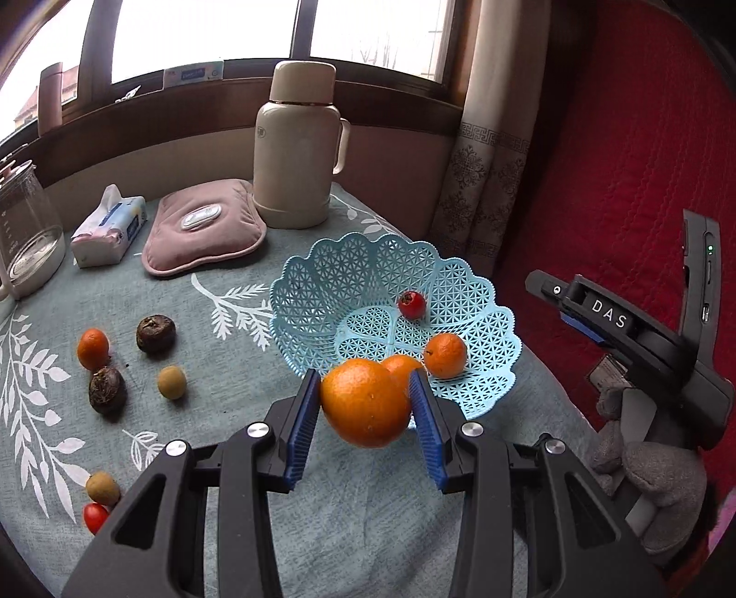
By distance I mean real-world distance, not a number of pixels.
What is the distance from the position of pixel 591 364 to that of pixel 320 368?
1011 mm

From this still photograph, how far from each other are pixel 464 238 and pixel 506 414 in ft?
2.65

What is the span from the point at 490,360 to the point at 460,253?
0.80m

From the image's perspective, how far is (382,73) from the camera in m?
0.64

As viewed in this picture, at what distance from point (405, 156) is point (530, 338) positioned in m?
0.80

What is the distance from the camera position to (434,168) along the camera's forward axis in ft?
2.80

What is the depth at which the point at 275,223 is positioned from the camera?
0.39m

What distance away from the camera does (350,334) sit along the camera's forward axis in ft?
0.88

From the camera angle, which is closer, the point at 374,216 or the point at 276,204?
the point at 276,204

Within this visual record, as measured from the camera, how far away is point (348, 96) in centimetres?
54.8

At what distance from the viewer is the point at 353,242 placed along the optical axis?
0.30 metres

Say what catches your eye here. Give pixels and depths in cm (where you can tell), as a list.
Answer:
- small red fruit [412, 304]: 28.0 cm
- tissue pack [111, 226]
- glass kettle [25, 239]
- cream thermos jug [297, 147]: 32.7 cm
- light blue lattice basket [322, 276]: 28.0 cm
- red padded wall [621, 138]

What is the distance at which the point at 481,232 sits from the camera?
2.978 ft

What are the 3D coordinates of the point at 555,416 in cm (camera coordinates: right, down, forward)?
(18.5, 11.0, 21.5)

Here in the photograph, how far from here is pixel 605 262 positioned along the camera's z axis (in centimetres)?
67.3

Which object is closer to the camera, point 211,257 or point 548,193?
point 211,257

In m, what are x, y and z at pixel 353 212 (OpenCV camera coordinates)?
(-0.020, -0.152, 0.455)

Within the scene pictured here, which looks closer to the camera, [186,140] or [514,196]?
[186,140]
